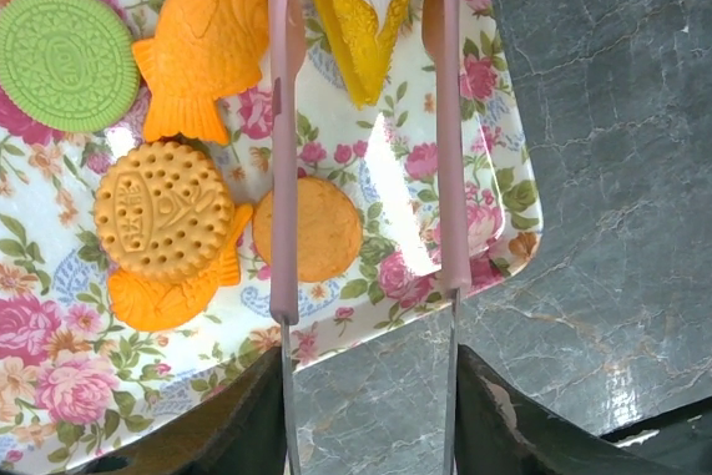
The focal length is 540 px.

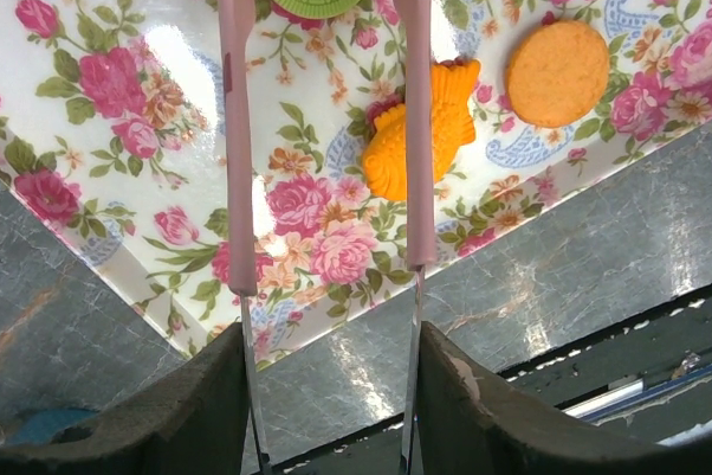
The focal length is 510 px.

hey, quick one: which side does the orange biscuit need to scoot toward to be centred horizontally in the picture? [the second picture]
Left
